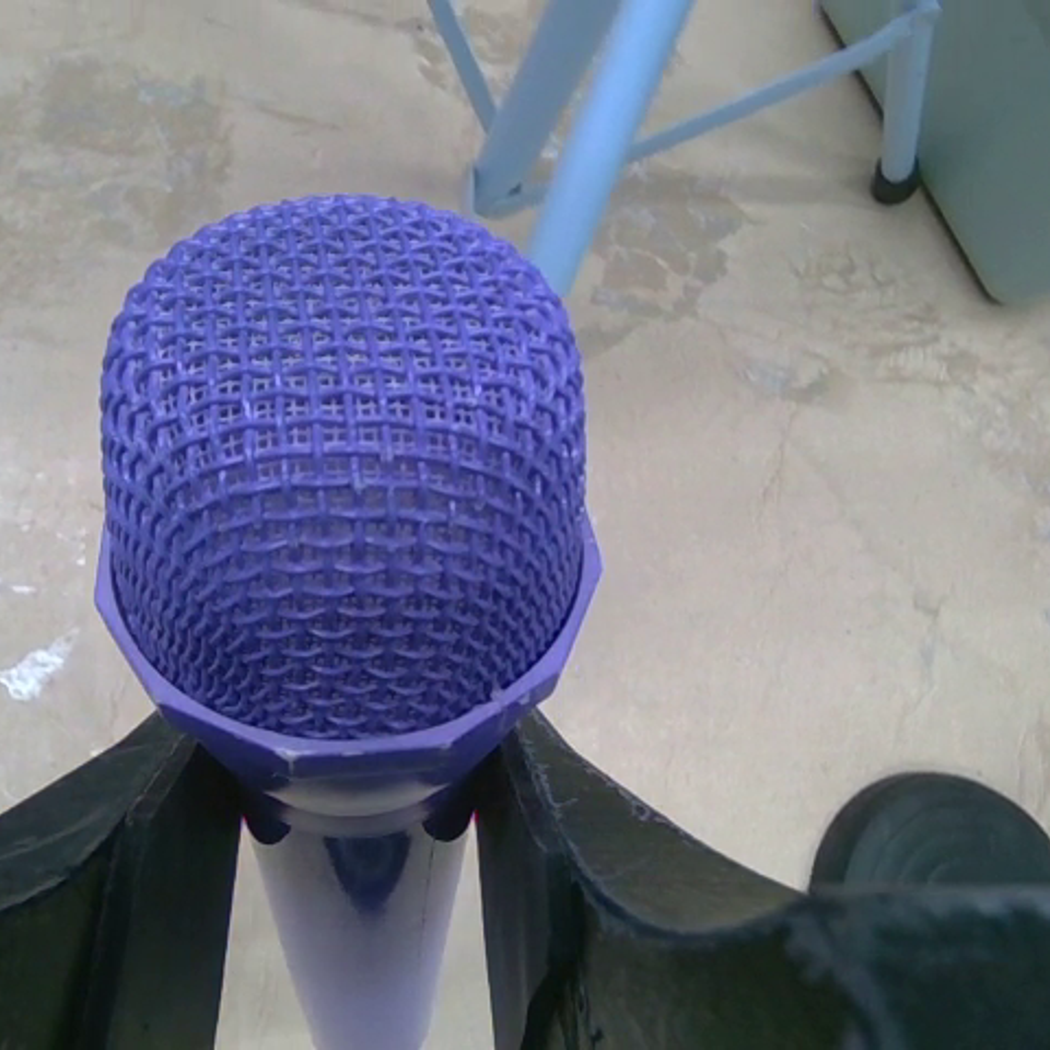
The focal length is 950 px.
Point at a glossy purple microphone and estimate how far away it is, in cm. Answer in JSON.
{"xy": [351, 556], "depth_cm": 7.8}
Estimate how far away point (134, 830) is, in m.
0.08
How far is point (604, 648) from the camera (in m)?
0.36
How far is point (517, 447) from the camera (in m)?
0.08
